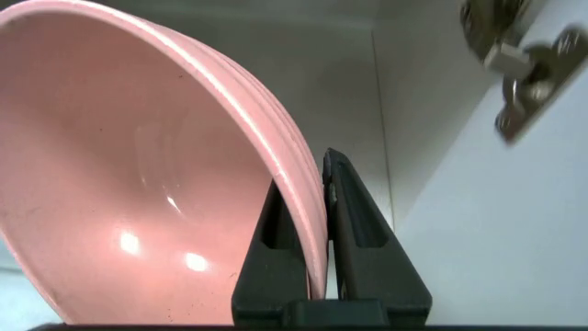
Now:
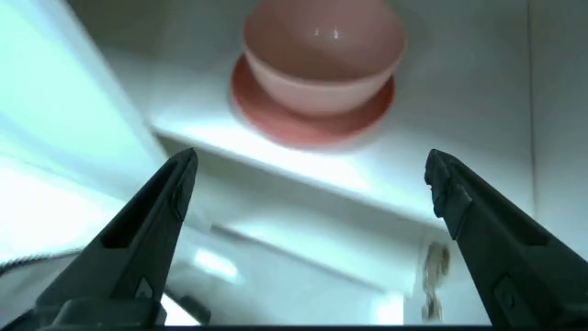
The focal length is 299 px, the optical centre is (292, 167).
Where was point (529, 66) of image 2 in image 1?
[379, 116]
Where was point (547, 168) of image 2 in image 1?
[394, 184]
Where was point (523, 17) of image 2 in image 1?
[372, 82]
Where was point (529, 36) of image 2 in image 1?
[377, 94]
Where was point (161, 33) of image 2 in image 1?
hidden
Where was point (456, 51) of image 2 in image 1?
[329, 111]
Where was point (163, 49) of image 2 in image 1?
hidden
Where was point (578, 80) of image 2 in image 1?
[399, 124]
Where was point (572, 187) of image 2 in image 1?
[403, 194]
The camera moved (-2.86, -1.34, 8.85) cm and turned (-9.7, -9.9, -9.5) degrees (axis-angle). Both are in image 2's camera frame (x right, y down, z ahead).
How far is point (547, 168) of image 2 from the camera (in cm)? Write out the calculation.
Same point in image 1: (394, 184)
Lens distortion: small
Without the rotation = (394, 184) rotated by (9.7, 9.9, 9.5) degrees = (455, 155)
Shift in x = 455 - 547 = -92 px
Pixels from centre = 455 - 292 = 163 px
Depth = (focal length * move right - pixels from centre * move ahead) / shift = (299 * (-2.86) - 163 * 8.85) / (-92) = (-855.14 - 1442.55) / (-92) = -2297.69 / (-92) = 25.0 cm
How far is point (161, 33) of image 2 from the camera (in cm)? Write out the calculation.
Same point in image 1: hidden, so can't triangulate
Depth by eye: about 35.2 cm
